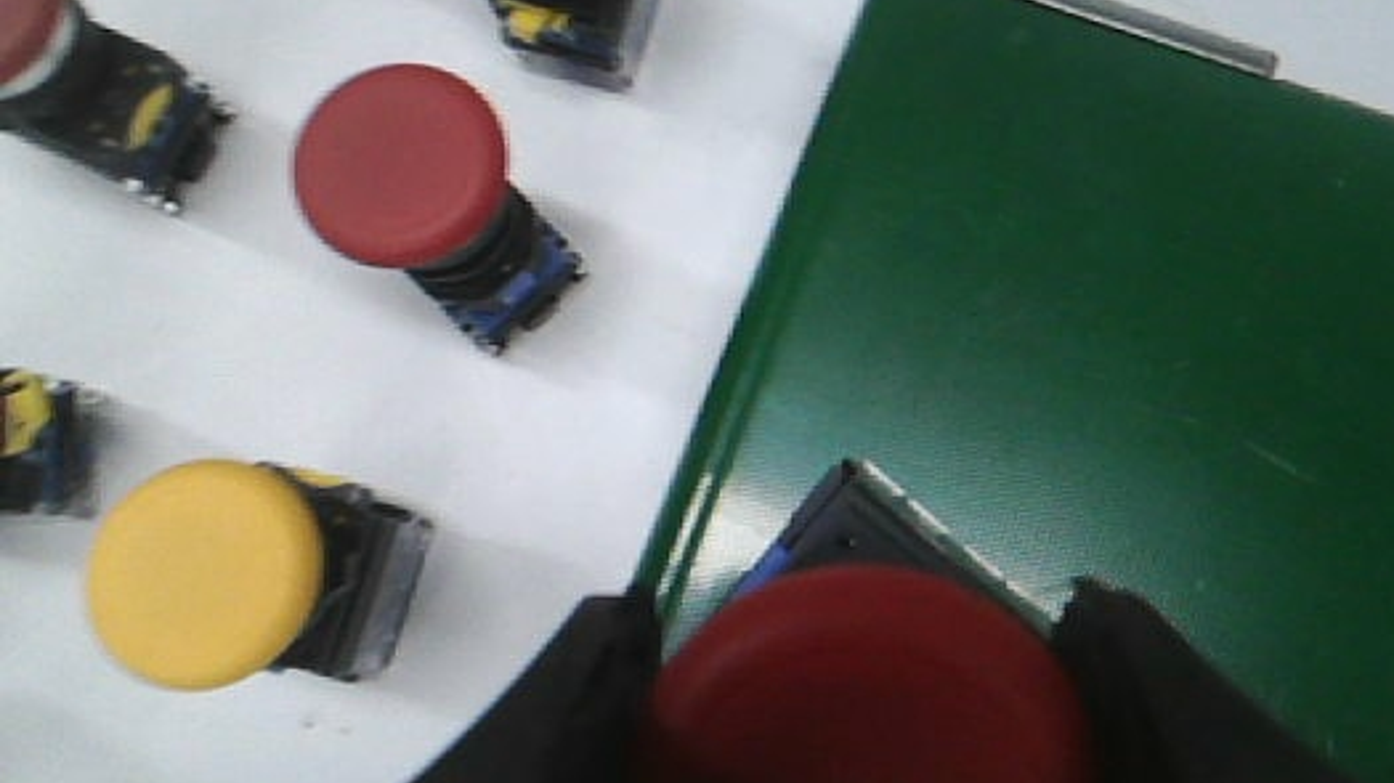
[request] What's the actual width across the red button at <404, 149>?
[reply] Roughly 37 millimetres
